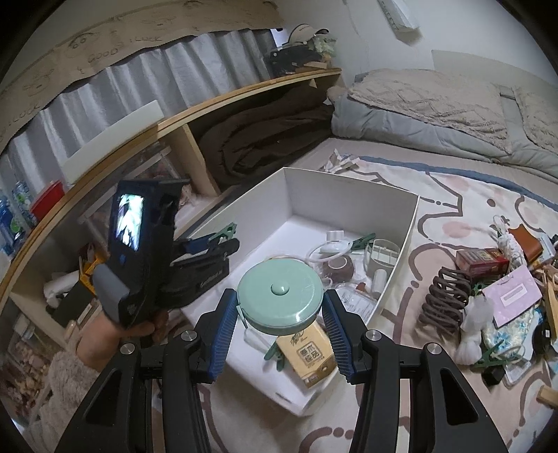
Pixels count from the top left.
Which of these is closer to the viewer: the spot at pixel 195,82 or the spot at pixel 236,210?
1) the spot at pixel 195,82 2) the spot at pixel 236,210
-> 2)
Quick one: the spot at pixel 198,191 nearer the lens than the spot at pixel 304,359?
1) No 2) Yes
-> 1)
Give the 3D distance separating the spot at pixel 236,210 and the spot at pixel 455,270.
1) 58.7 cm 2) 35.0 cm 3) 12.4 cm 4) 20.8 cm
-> 2)
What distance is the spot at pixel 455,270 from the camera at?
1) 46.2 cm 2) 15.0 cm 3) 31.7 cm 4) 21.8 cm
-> 4)
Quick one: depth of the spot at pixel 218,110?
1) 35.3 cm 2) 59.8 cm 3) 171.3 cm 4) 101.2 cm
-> 2)
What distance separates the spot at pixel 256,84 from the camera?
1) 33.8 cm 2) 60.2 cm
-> 2)
